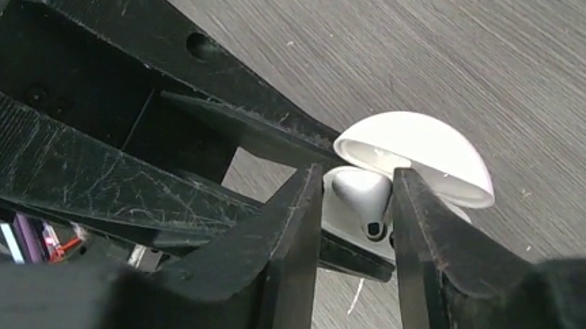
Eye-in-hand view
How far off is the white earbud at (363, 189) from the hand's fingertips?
0.004 metres.

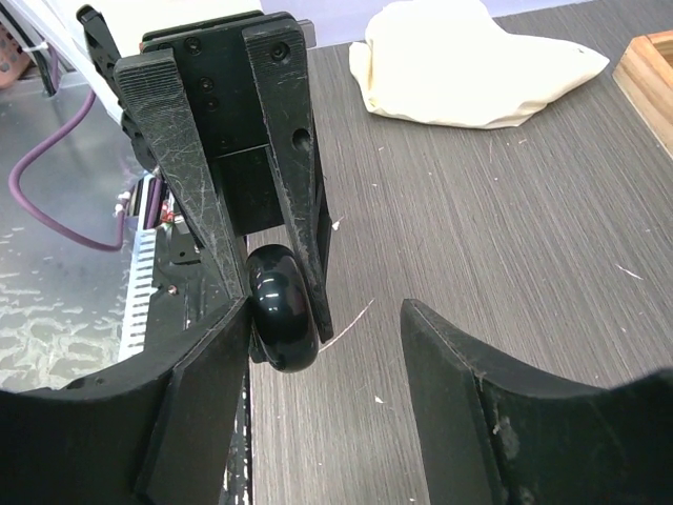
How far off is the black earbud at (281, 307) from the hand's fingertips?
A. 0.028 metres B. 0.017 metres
B

